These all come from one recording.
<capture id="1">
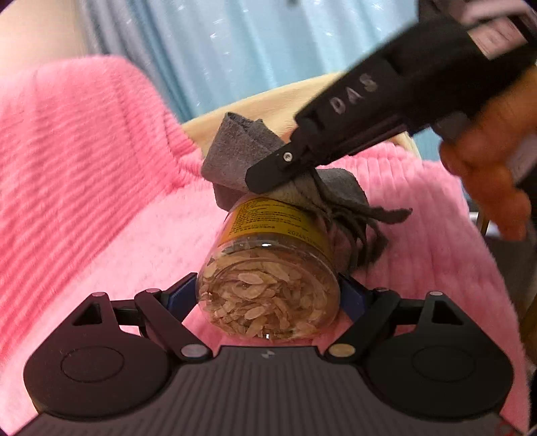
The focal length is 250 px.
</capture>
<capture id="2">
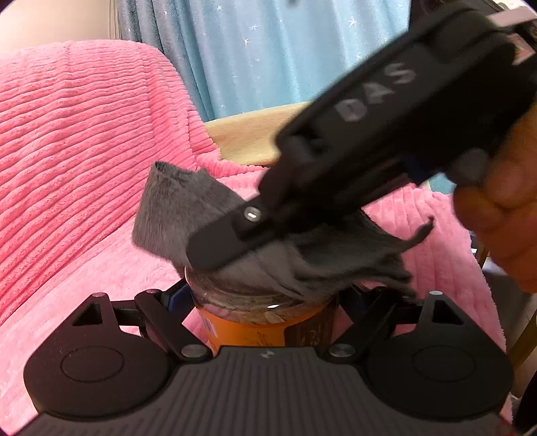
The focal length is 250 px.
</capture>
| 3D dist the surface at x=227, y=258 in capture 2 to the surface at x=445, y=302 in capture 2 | 85 millimetres. |
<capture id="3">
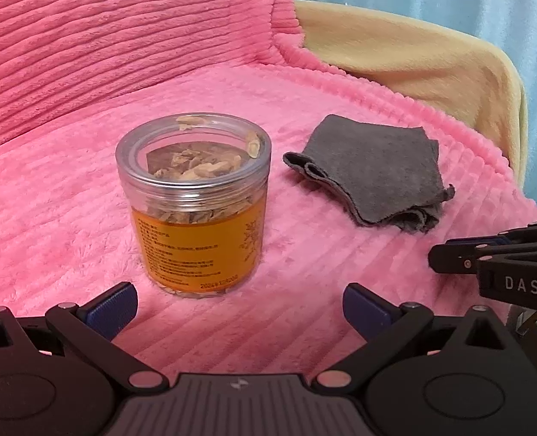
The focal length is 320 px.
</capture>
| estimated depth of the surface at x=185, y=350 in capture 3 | 161 millimetres. |
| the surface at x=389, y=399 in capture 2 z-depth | 45 millimetres. |
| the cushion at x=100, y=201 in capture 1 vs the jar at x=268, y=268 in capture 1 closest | The jar. |
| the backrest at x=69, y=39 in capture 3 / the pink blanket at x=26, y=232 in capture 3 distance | 309 millimetres. |
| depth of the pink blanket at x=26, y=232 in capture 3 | 204 millimetres. |
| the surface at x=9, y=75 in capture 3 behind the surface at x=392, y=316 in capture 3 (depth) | 199 millimetres. |
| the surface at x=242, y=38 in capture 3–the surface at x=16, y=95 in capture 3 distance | 377 millimetres. |
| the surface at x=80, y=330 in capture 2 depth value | 61 millimetres. |
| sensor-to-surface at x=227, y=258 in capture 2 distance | 97 millimetres. |
